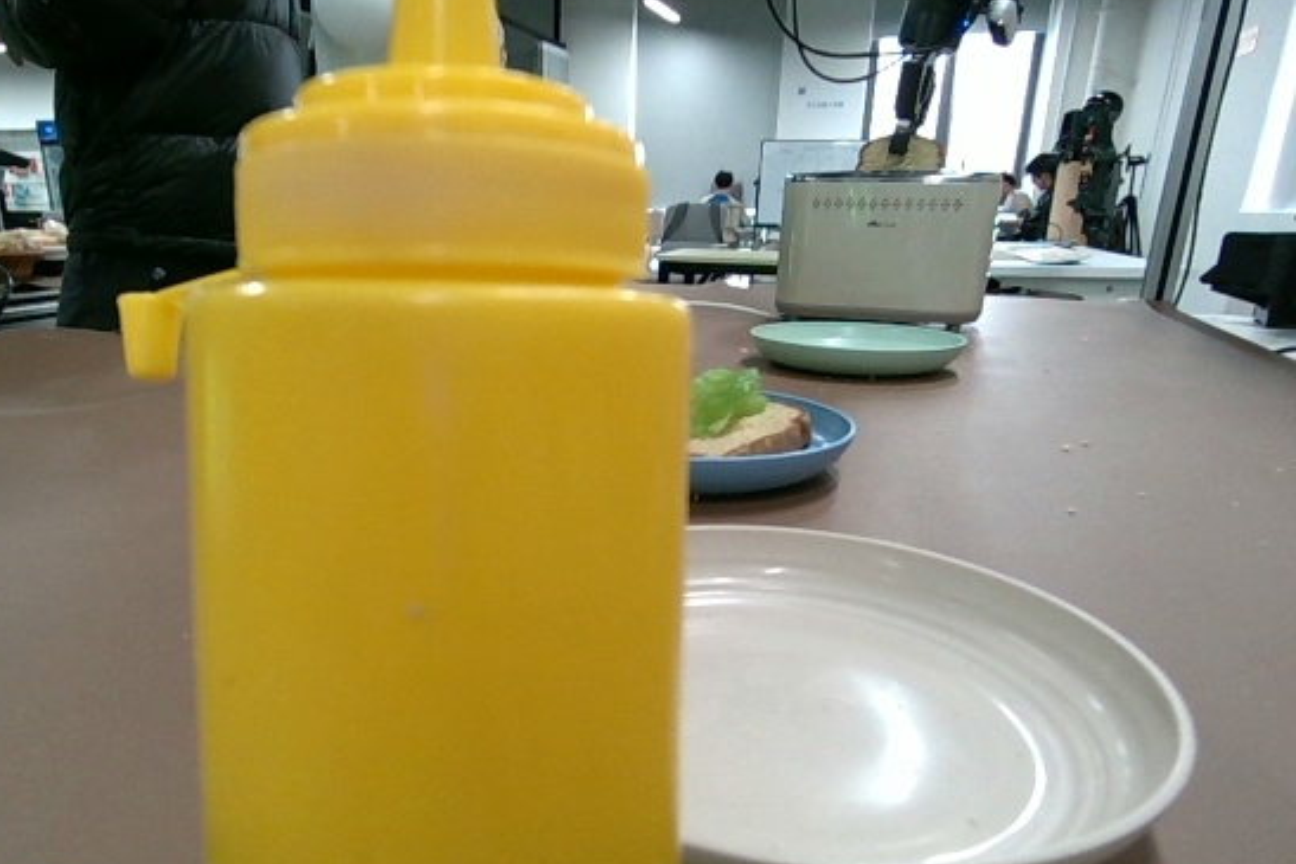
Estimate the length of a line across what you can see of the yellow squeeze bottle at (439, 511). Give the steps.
True size ≈ 4.3 cm
Opposite edges: (193, 511), (683, 511)
Size in pixels = 683 − 193 = 490 px
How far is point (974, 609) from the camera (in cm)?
30.8
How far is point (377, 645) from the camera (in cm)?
7.3
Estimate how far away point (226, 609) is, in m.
0.077
